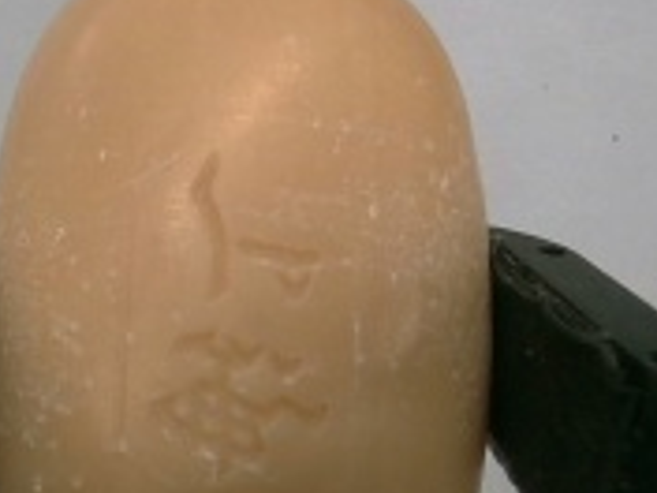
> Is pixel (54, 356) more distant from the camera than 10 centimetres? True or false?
False.
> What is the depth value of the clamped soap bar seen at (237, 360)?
About 7.5 centimetres.
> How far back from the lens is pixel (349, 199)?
About 8.1 centimetres.
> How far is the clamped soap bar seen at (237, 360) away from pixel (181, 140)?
About 2.2 centimetres.
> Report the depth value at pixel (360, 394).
About 7.9 centimetres.
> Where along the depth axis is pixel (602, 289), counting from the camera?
About 9.2 centimetres.
